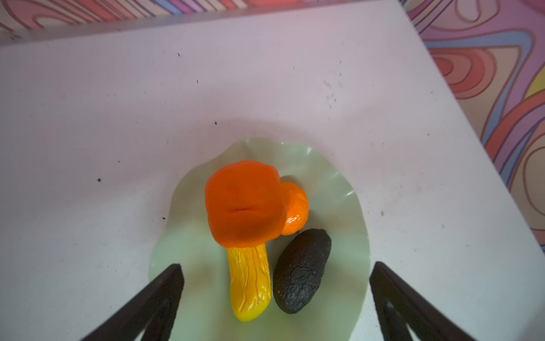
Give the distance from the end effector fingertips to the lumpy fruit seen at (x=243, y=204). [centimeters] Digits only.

7.1

